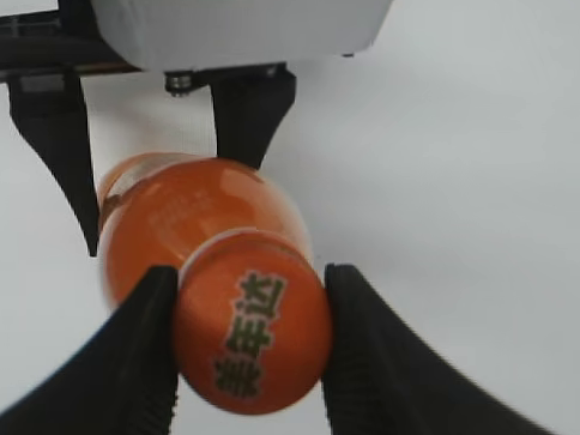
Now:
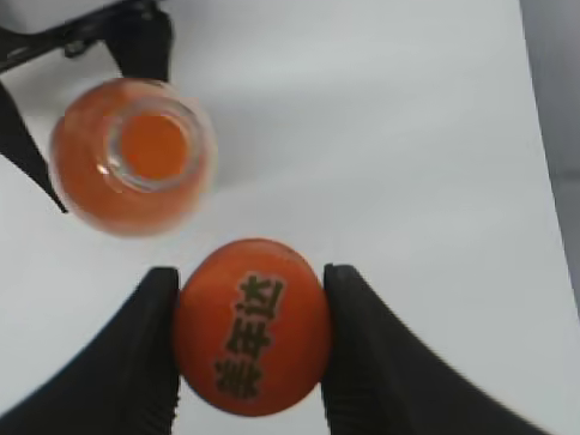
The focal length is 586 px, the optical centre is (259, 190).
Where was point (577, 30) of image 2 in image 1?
out of view
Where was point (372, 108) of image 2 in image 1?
[457, 254]
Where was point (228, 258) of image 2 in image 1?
moved
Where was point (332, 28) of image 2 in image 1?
[450, 154]
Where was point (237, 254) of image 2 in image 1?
moved
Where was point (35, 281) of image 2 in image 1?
[25, 295]
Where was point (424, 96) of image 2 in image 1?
[517, 265]
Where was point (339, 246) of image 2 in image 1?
hidden
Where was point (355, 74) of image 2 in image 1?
[453, 212]
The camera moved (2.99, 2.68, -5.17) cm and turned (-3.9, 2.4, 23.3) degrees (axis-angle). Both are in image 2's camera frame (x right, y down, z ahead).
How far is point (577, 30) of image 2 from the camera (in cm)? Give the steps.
Match in image 1: out of view, so can't triangulate
Depth by eye ≈ 53.3 cm
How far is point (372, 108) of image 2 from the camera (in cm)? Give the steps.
Match in image 1: (457, 254)
Lens distortion: small
Corrected for the turn = (457, 254) rotated by (3.9, -2.4, -23.3) degrees = (432, 137)
Disparity in x = 432 − 372 = 60 px
Pixels from centre = 432 − 259 = 173 px
Depth = (focal length × move right − pixels from centre × move ahead) ÷ disparity = (586 × 2.99 − 173 × (-5.17)) ÷ 60 = (1752.14 − (-894.41)) ÷ 60 = 2646.55 ÷ 60 = 44.1 cm
